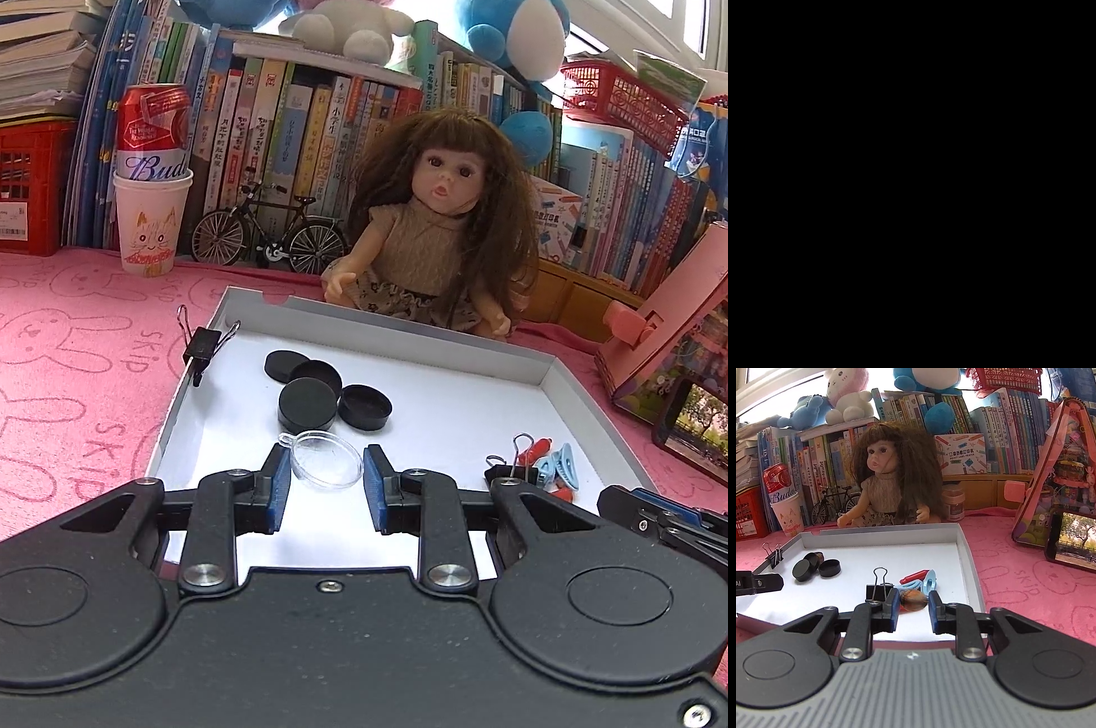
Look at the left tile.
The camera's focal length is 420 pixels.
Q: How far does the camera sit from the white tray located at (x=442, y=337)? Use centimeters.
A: 33.9 centimeters
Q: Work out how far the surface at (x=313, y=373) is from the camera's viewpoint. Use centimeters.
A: 25.1 centimeters
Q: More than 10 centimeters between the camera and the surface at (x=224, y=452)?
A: yes
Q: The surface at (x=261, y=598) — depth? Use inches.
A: 2.1 inches
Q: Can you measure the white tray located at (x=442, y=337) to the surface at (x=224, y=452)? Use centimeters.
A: 20.4 centimeters
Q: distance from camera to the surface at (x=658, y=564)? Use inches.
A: 2.2 inches
